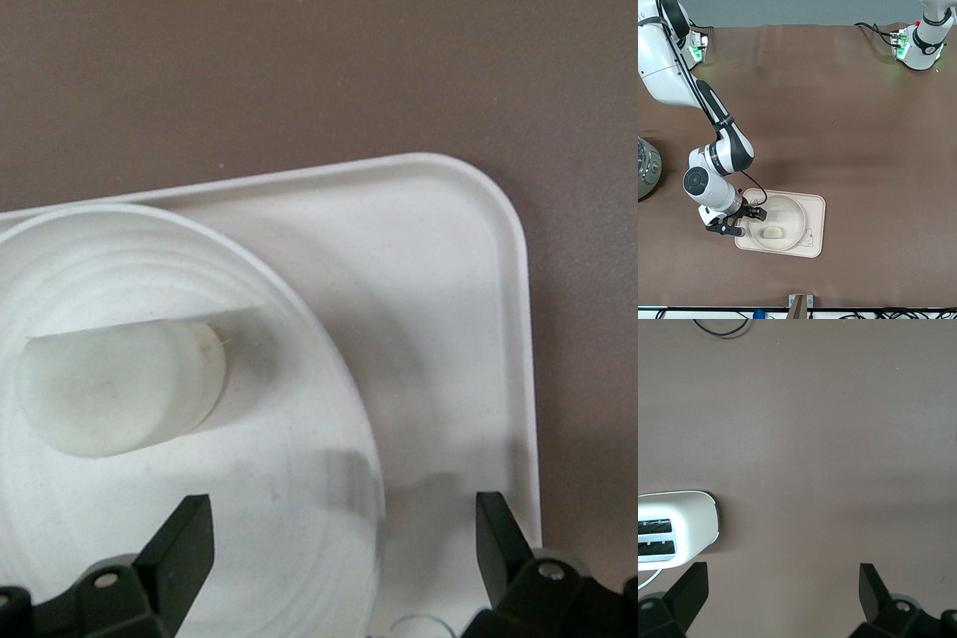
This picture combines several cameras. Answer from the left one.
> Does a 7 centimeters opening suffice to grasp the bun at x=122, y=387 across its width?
yes
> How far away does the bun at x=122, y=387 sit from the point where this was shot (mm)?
153 millimeters
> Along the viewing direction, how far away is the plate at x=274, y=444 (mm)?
189 millimeters
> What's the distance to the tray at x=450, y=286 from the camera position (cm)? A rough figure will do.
17 centimeters
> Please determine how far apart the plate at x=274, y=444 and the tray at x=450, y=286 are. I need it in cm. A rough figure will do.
9 centimeters
